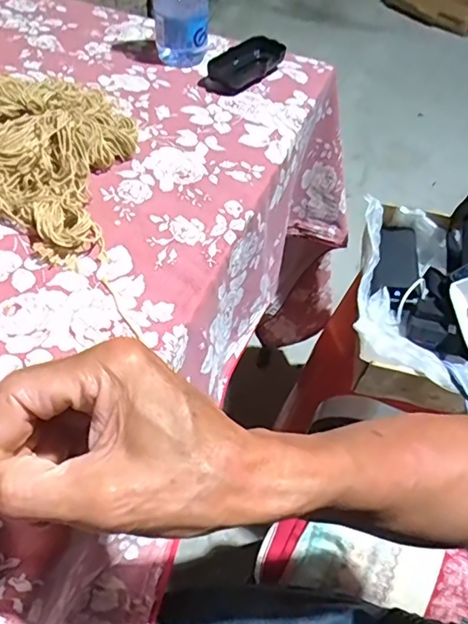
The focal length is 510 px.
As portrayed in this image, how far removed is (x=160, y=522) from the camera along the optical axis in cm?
20.5

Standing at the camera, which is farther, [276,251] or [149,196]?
[276,251]

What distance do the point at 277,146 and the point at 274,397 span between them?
2.761 ft

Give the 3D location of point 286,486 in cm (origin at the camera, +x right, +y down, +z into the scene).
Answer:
(2.4, 8.0, 23.5)

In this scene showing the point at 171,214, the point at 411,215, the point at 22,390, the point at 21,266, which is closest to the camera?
the point at 22,390

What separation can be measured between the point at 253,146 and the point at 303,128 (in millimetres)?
86

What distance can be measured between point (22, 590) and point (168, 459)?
0.154 m

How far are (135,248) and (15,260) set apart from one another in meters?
0.099

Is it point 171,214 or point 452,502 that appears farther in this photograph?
point 171,214

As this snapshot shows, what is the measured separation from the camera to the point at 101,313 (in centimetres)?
40.6

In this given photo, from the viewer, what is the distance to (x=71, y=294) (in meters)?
0.416

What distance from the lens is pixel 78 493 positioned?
19.5 cm

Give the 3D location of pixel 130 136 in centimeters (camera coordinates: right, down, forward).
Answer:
(-10.7, -18.3, 53.4)

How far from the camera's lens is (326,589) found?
22.57 inches

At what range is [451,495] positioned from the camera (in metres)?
0.300

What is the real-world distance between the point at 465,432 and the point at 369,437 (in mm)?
80

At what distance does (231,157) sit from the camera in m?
0.540

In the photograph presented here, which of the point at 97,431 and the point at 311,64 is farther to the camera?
the point at 311,64

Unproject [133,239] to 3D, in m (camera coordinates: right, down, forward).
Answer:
(-0.089, -0.065, 0.458)

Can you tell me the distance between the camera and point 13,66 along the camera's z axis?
0.625m

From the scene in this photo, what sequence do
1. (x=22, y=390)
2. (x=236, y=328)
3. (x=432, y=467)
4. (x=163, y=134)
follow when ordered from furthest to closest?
(x=236, y=328) > (x=163, y=134) > (x=432, y=467) > (x=22, y=390)

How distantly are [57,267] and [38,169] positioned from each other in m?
0.105

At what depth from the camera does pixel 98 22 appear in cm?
71.6
